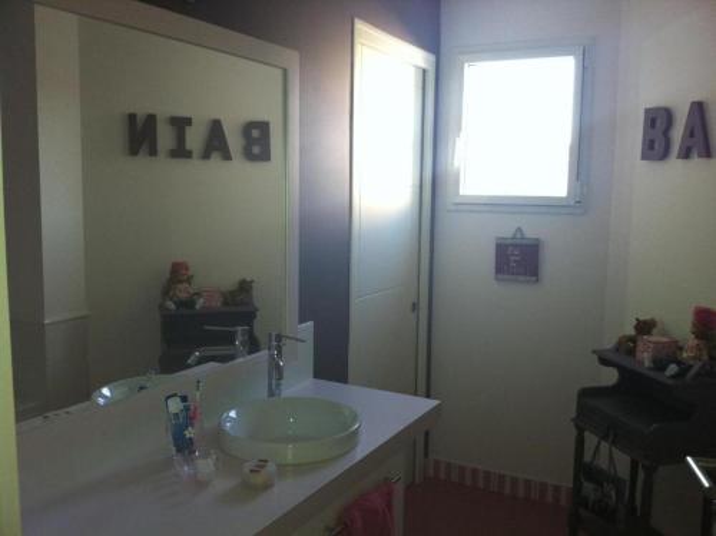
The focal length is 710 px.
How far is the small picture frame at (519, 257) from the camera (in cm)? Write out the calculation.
Edges: (518, 226), (518, 281)
Real size ~ 27.1 cm
Size in the image = 281 - 226 = 55 px
Distance from the camera = focal length * real size / size in the image = 710 * 27.1 / 55 = 349.8 cm
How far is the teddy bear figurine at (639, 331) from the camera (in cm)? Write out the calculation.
Edges: (653, 317), (622, 353)
Real size ~ 19.7 cm
Size in the image = sqrt((653 - 622)**2 + (353 - 317)**2) = 48 px
Distance from the camera = focal length * real size / size in the image = 710 * 19.7 / 48 = 291.4 cm
